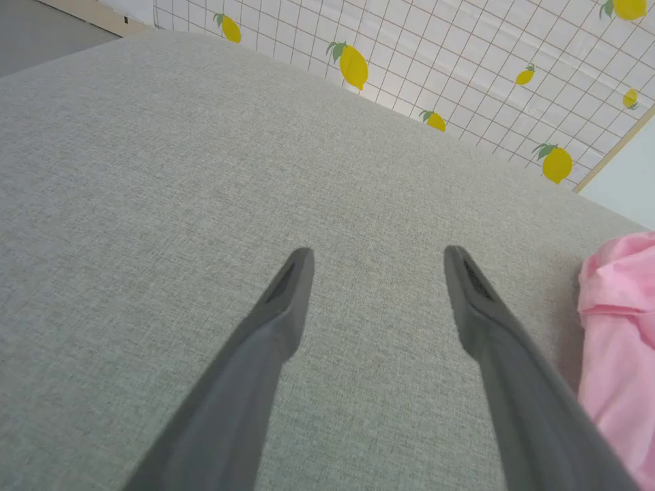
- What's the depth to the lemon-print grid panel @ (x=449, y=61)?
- 73.8 cm
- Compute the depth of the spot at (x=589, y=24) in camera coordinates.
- 59.7 cm
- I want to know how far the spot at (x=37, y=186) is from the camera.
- 20.0 cm
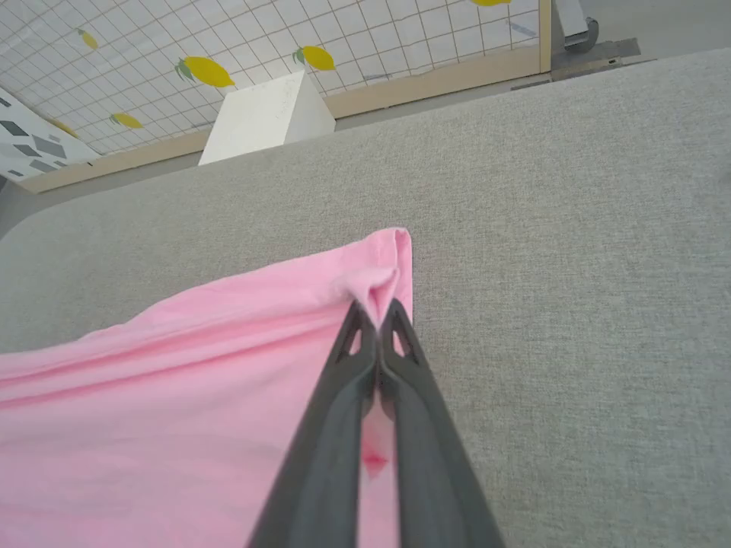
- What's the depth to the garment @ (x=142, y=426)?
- 19.3 cm
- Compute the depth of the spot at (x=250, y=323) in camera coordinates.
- 19.4 cm
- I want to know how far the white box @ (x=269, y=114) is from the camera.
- 76.3 cm
